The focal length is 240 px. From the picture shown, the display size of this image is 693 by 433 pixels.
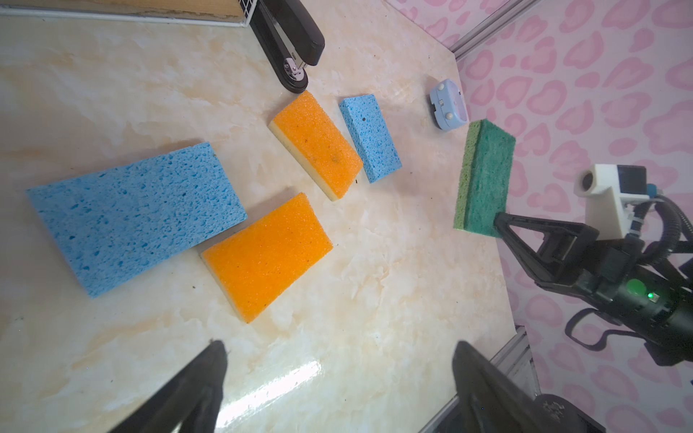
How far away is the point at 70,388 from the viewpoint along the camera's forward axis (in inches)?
6.17

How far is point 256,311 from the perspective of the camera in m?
0.22

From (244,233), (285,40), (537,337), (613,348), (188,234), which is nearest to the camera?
(188,234)

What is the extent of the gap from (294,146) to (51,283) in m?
0.22

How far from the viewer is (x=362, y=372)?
0.29m

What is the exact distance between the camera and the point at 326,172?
0.963 ft

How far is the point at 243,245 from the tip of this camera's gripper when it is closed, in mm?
155

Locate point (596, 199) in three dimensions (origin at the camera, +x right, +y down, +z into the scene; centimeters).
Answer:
(28.9, -1.8, 26.8)

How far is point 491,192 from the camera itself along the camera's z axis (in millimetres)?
280

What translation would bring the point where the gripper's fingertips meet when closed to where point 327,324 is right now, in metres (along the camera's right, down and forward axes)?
(-0.011, 0.065, 0.185)

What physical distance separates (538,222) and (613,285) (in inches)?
3.09

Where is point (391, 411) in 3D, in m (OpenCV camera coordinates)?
(0.069, 0.234, 0.310)

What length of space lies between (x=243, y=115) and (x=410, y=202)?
289 mm

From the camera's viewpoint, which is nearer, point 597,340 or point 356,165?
point 356,165

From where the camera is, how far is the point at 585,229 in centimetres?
24.5

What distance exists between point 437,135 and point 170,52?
0.48 metres

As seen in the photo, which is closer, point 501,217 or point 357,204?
point 501,217

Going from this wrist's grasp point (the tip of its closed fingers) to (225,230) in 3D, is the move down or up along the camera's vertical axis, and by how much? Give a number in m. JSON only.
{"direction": "up", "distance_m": 0.039}

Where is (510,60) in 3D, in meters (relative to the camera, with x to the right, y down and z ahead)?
(0.446, -0.375, 0.619)

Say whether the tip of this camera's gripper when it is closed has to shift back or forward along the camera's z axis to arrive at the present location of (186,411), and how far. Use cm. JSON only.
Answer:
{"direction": "back", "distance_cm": 2.4}

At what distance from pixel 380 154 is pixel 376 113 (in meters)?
0.07

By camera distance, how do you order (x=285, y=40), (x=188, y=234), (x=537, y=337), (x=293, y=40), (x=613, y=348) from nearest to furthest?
(x=188, y=234)
(x=293, y=40)
(x=285, y=40)
(x=613, y=348)
(x=537, y=337)

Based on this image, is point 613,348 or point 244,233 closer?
point 244,233

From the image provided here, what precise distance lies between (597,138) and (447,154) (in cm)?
31.0

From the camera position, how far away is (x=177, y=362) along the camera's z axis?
192 millimetres

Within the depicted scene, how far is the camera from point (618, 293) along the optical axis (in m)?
0.23

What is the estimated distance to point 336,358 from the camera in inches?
10.91
